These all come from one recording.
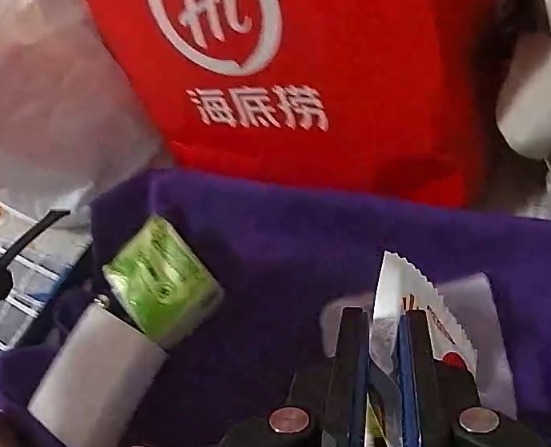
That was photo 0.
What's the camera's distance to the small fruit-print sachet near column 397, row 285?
about 0.146m
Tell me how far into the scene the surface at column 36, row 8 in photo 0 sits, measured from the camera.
about 0.333m
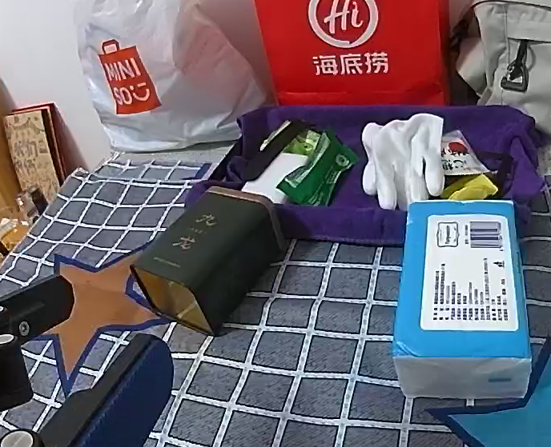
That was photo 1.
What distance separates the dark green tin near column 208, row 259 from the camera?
about 0.398m
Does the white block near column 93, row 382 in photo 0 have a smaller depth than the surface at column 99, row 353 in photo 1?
yes
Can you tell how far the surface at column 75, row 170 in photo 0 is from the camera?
about 0.368m
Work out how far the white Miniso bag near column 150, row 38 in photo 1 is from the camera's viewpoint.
about 0.558m
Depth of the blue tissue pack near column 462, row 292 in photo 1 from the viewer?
about 0.316m
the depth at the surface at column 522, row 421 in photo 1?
about 0.283m
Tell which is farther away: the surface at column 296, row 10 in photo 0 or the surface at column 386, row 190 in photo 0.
the surface at column 386, row 190 in photo 0
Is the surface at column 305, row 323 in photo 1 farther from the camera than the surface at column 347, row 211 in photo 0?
yes
